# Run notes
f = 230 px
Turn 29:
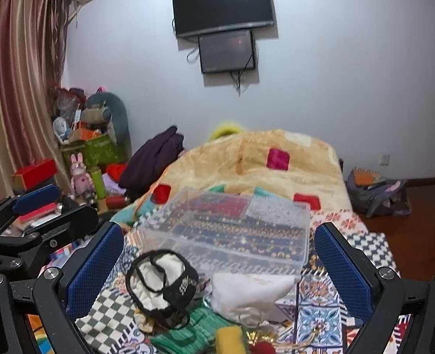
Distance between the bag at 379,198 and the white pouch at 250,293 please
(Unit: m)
around 1.37 metres

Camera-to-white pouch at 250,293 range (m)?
around 0.24 metres

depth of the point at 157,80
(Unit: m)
around 1.68 metres

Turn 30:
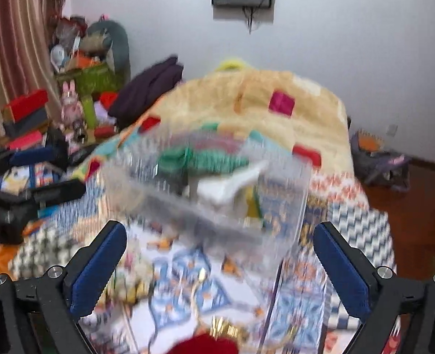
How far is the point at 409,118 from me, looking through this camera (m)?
around 1.23 metres

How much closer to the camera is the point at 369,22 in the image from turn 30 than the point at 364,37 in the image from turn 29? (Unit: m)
0.18 metres

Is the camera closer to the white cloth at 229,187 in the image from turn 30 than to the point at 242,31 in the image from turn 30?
yes

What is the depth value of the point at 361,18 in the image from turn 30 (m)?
around 0.96 metres

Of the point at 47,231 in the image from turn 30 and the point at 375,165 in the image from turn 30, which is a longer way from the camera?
the point at 375,165 in the image from turn 30

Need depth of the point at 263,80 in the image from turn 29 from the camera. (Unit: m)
around 1.50 metres

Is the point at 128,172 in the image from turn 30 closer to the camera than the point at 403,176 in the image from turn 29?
yes

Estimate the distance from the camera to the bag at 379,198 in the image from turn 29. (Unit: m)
around 1.18 metres

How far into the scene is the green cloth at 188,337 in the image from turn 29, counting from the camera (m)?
around 0.21 metres

